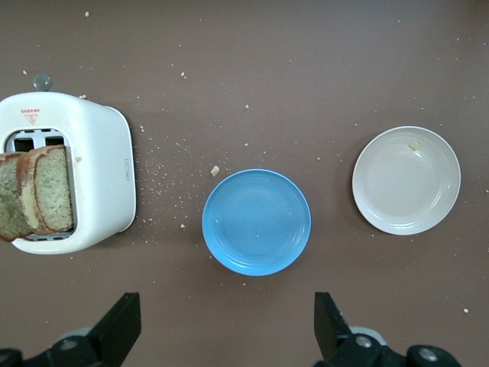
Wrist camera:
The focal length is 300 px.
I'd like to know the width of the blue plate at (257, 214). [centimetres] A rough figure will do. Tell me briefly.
The blue plate at (257, 214) measures 20 cm across.

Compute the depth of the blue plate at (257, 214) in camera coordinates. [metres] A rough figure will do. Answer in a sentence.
From where the picture was taken, the blue plate at (257, 214) is about 0.56 m away.

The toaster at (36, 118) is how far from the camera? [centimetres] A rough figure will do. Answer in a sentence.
The camera is separated from the toaster at (36, 118) by 39 cm.

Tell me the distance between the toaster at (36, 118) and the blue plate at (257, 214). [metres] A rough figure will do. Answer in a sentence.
The vector from the toaster at (36, 118) to the blue plate at (257, 214) has a length of 0.37 m.

